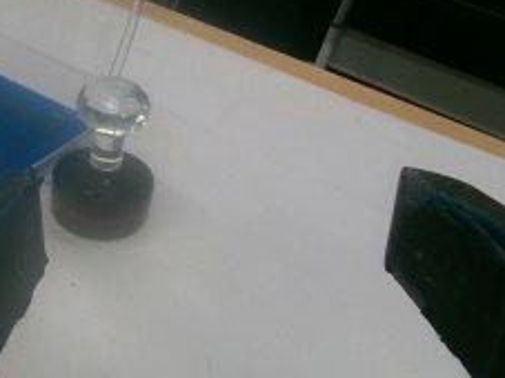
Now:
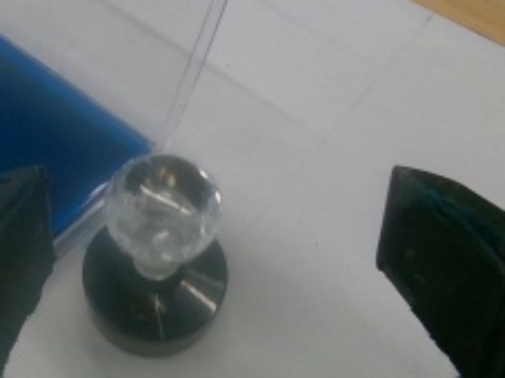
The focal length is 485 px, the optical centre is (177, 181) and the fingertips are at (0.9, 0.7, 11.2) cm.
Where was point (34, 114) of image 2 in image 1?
[1, 105]
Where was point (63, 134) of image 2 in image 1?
[26, 116]
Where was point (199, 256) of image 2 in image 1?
[132, 161]
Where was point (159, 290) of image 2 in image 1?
[107, 176]
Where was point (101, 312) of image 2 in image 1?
[64, 198]
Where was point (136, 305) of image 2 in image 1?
[91, 186]
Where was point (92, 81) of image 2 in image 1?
[41, 90]
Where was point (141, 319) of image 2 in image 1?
[95, 194]
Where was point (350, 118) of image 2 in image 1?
[227, 122]
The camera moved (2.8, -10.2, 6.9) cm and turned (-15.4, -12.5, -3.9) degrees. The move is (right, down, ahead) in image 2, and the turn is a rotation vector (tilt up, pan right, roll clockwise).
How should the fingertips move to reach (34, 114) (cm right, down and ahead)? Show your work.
Same point in image 1: (1, 105)
Lens distortion: small
With the camera's turn undone = (1, 105) rotated by (15.4, 12.5, 3.9) degrees = (115, -39)
Disparity in y = -39 - 114 = -153 px
Pixels from centre = -39 - 181 = -220 px
Depth = (focal length × move down - pixels from centre × move ahead) / disparity = (485 × (-10.2) - (-220) × 6.9) / (-153) = (-4947 - (-1518)) / (-153) = -3429 / (-153) = 22.4 cm
Right of the camera = (x - centre x) × depth / focal length = (34 - 177) × 22.4 / 485 = -6.6 cm
Down from the camera = (y - centre y) × depth / focal length = (114 - 181) × 22.4 / 485 = -3.1 cm
Offset = (right, down, depth) - fingertips = (-6.6, -3.1, 22.4) - (0.9, 0.7, 11.2) = (-7.5, -3.8, 11.2) cm
Between the fingers? no
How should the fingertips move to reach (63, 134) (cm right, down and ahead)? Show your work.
Same point in image 1: (26, 116)
Lens distortion: small
With the camera's turn undone = (26, 116) rotated by (15.4, 12.5, 3.9) degrees = (139, -27)
Disparity in y = -27 - 134 = -161 px
Pixels from centre = -27 - 181 = -208 px
Depth = (focal length × move down - pixels from centre × move ahead) / disparity = (485 × (-10.2) - (-208) × 6.9) / (-161) = (-4947 - (-1435.2)) / (-161) = -3511.8 / (-161) = 21.8 cm
Right of the camera = (x - centre x) × depth / focal length = (63 - 177) × 21.8 / 485 = -5.1 cm
Down from the camera = (y - centre y) × depth / focal length = (134 - 181) × 21.8 / 485 = -2.1 cm
Offset = (right, down, depth) - fingertips = (-5.1, -2.1, 21.8) - (0.9, 0.7, 11.2) = (-6.0, -2.8, 10.6) cm
Between the fingers? no
